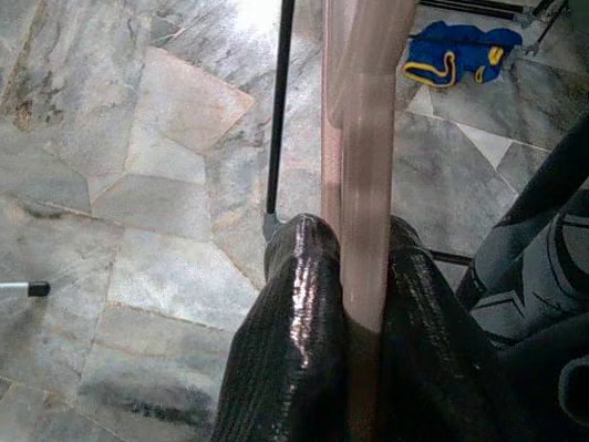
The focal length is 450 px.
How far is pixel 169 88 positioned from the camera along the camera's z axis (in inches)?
40.81

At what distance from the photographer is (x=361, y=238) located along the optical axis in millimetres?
64

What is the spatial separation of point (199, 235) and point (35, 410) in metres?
0.376

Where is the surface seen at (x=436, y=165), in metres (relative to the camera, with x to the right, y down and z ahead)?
(0.302, -0.117, 0.947)

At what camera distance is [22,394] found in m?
0.742

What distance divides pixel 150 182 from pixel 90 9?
0.577m

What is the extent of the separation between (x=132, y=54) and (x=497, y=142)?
0.879 metres

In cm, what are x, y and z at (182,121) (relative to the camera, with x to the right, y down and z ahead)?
(-24.7, -21.9, 99.2)

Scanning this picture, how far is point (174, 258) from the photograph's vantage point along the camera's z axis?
84.3 cm

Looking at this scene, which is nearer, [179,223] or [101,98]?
[179,223]

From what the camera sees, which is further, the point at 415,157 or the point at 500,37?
the point at 500,37

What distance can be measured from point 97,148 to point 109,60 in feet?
0.862

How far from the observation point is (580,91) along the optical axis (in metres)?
1.055

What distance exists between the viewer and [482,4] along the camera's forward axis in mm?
1161

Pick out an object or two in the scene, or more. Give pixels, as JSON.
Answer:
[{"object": "pale pink hanger", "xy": [367, 152]}]

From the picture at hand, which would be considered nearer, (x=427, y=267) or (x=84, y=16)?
(x=427, y=267)

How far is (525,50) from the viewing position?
3.609 feet

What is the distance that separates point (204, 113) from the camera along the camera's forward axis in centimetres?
100.3
